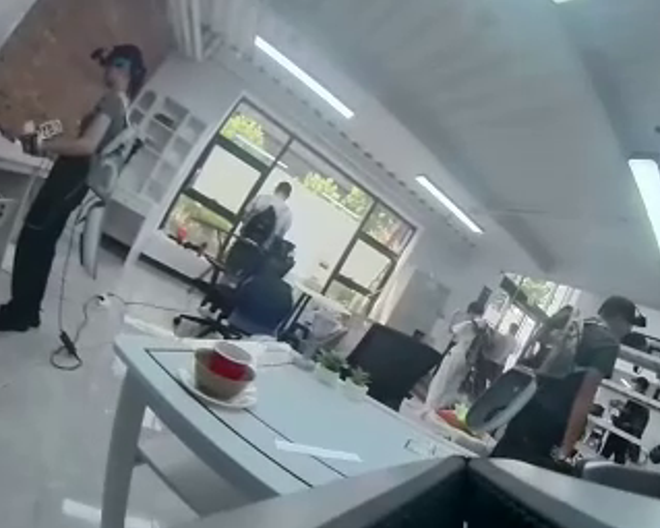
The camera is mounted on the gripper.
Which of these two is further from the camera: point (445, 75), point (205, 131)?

point (205, 131)

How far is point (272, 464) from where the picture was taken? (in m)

0.43

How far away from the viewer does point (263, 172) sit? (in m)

4.90

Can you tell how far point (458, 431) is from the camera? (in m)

2.47

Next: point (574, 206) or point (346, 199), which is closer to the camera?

point (574, 206)

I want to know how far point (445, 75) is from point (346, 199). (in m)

2.93

